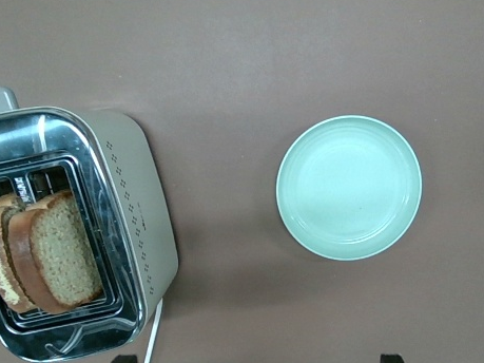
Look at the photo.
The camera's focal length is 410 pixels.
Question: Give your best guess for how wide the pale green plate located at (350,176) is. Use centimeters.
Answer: 19.9 centimeters

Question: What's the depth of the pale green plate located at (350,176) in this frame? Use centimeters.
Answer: 57.1 centimeters

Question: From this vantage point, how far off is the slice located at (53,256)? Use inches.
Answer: 14.4 inches

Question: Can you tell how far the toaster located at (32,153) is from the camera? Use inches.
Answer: 14.5 inches

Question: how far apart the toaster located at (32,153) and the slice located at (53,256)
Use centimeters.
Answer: 9.6 centimeters

